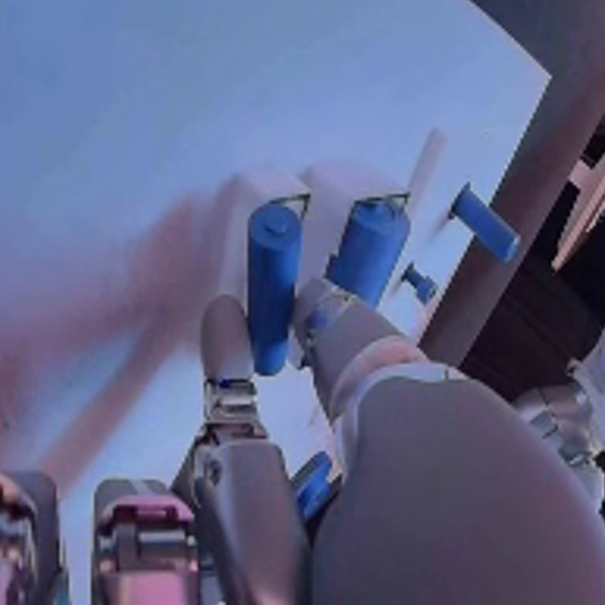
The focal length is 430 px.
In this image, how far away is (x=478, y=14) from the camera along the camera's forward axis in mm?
177

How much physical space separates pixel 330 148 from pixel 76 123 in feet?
0.30

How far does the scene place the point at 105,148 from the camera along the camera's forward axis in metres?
0.09

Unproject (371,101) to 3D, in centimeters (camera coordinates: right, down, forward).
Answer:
(2.5, -6.1, 15.5)

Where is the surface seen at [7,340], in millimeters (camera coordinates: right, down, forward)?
(-72, 4, 91)

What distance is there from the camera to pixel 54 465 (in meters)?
0.12

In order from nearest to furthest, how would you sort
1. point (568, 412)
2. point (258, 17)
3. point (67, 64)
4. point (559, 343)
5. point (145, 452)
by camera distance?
1. point (67, 64)
2. point (258, 17)
3. point (145, 452)
4. point (568, 412)
5. point (559, 343)

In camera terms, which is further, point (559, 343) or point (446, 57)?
point (559, 343)

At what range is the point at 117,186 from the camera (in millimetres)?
99

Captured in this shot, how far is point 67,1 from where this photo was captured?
70 millimetres

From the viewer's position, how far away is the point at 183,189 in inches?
4.49

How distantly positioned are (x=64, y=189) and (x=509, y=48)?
234mm

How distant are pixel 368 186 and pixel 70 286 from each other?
4.04 inches

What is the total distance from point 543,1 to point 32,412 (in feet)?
1.00

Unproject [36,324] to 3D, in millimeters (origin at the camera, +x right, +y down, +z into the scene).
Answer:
(-67, 1, 96)

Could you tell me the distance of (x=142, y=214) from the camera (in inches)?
4.26

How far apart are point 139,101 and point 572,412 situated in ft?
1.30

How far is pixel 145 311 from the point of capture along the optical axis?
0.12 m

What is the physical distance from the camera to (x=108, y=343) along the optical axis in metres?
0.12

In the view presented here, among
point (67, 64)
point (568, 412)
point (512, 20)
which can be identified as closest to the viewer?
point (67, 64)

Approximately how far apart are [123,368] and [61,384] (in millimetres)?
22

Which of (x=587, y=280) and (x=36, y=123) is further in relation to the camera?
(x=587, y=280)
